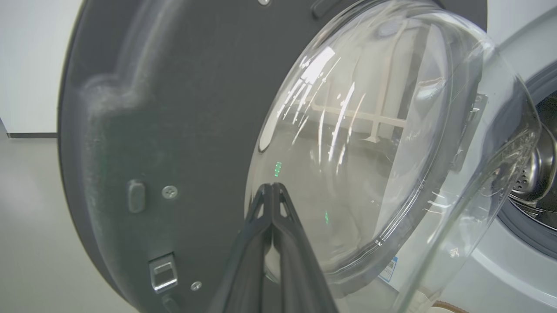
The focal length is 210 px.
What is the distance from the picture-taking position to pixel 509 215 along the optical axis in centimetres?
33.1

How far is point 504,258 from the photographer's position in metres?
0.34

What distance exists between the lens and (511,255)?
33.7 centimetres

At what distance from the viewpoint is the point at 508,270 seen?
1.113 feet

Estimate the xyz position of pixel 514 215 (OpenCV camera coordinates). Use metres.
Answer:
(0.379, 0.101, 0.326)

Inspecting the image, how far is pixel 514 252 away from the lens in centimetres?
33.5

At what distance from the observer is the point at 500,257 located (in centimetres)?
34.7

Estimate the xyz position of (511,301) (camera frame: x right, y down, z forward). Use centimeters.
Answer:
(40.7, 26.0, 34.4)

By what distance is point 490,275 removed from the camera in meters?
0.36

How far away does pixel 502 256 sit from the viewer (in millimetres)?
346

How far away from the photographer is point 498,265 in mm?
350
